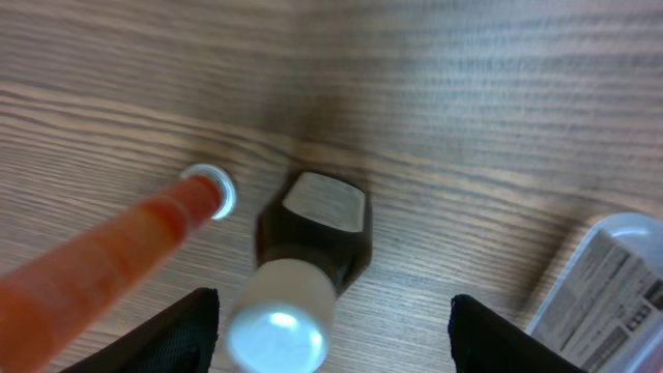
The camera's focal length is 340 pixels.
To face the orange tube head-on, the hand should translate 7.8 cm to the left and 0.2 cm up.
With respect to the gripper tips, the lateral displacement of the white cap seen at x=280, y=327 is 1.3 cm to the left.
